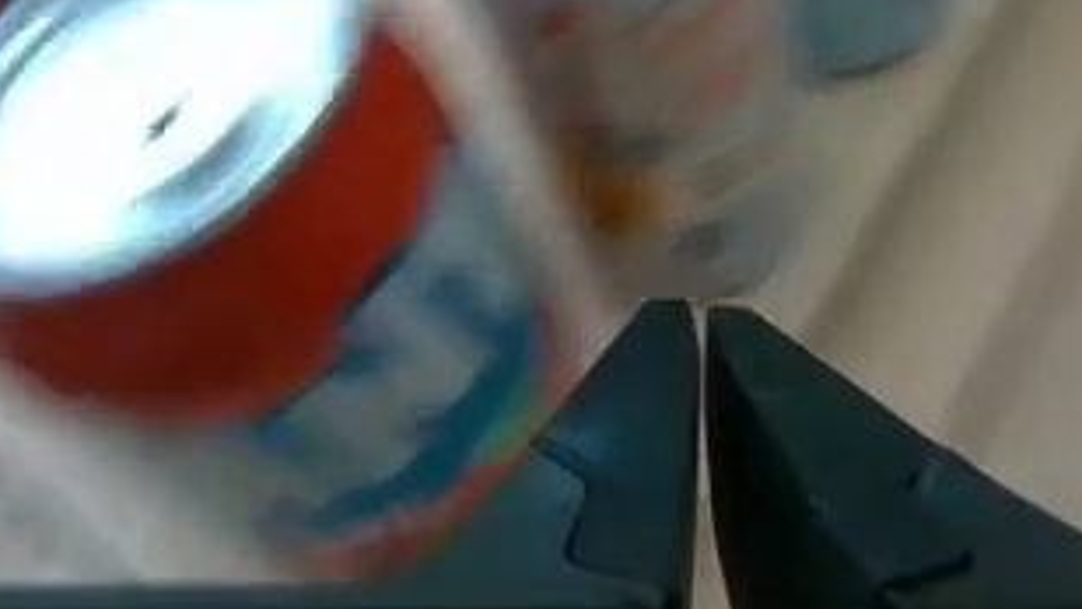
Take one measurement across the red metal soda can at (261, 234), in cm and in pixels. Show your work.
Real size ~ 5.2 cm
Edge pixels: (91, 405), (423, 74)
Apparent size = sqrt((423 - 91)**2 + (405 - 74)**2) = 469 px
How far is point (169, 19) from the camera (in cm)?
13.4
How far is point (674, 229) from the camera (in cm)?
21.3
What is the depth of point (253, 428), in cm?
13.2
